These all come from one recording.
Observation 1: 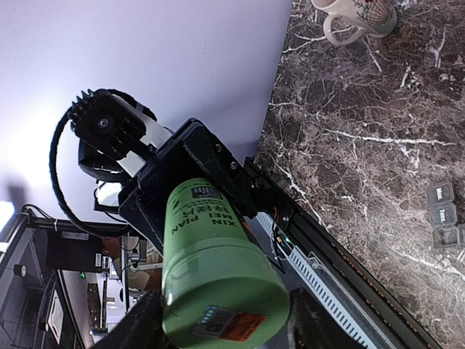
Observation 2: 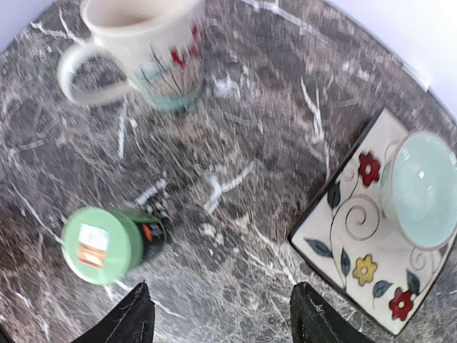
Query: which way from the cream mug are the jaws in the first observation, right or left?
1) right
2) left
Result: 2)
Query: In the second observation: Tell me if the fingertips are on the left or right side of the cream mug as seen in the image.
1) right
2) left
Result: 1)
